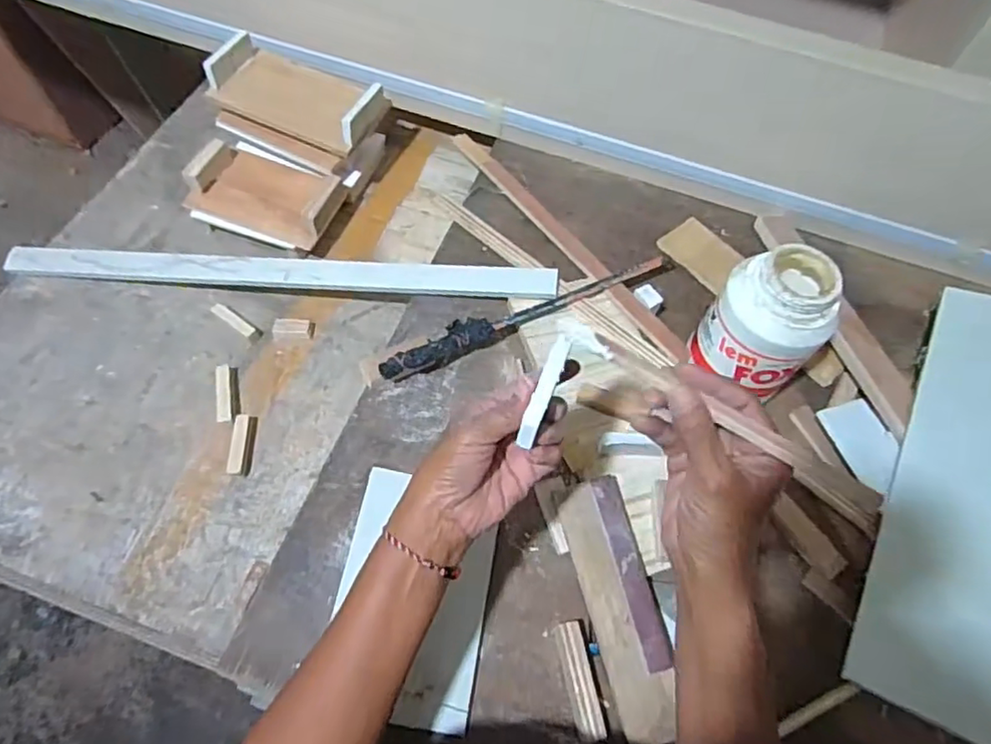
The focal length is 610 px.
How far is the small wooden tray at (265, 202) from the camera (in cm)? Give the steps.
Edges: (182, 172), (333, 219)
True size ~ 18.6 cm
Size in pixels = sqrt((333 - 182)**2 + (219 - 172)**2) = 158 px
Distance = focal length * true size / size in pixels = 610 * 18.6 / 158 = 71.8 cm
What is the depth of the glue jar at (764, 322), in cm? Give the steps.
Edges: (819, 249), (735, 382)
True size ~ 14.2 cm
Size in pixels = sqrt((819 - 735)**2 + (382 - 249)**2) = 157 px
Distance = focal length * true size / size in pixels = 610 * 14.2 / 157 = 55.2 cm
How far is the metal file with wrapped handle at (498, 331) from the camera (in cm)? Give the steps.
Edges: (380, 376), (667, 256)
True size ~ 31.1 cm
Size in pixels = sqrt((667 - 380)**2 + (376 - 256)**2) = 311 px
Distance = focal length * true size / size in pixels = 610 * 31.1 / 311 = 61.0 cm
